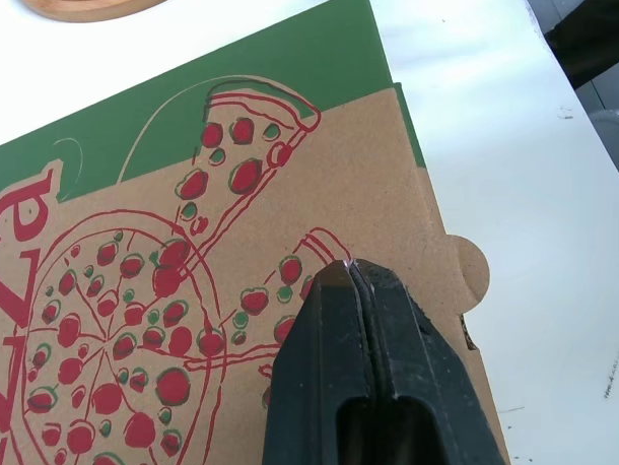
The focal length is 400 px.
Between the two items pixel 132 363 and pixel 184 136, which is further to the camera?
pixel 184 136

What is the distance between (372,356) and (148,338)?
0.082 meters

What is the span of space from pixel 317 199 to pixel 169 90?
0.084 metres

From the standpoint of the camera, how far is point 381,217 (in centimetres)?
10.7

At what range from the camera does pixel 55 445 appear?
117 mm

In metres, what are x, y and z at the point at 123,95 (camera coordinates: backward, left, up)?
(-0.166, 0.077, 0.056)

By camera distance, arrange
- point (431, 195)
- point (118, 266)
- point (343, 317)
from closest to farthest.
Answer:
point (343, 317)
point (431, 195)
point (118, 266)

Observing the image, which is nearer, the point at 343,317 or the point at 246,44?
the point at 343,317

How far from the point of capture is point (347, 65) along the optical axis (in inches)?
5.15

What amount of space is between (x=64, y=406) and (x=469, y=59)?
0.743ft

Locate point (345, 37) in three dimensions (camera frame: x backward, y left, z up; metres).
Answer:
(-0.136, -0.012, 0.066)

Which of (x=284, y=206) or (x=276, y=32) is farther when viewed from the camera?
(x=276, y=32)

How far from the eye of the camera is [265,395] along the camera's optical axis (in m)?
0.101

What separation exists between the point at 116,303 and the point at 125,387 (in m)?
0.027

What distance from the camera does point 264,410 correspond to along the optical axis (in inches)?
3.91

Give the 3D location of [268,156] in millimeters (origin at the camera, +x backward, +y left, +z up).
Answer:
(-129, 13, 24)

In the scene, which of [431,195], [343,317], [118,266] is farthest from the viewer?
[118,266]

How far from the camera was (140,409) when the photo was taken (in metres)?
0.112

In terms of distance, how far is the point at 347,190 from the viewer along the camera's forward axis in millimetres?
114

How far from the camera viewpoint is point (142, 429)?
0.359ft

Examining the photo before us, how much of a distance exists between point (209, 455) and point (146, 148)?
4.19 inches

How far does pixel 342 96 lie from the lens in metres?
0.127

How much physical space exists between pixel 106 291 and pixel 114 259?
0.011m
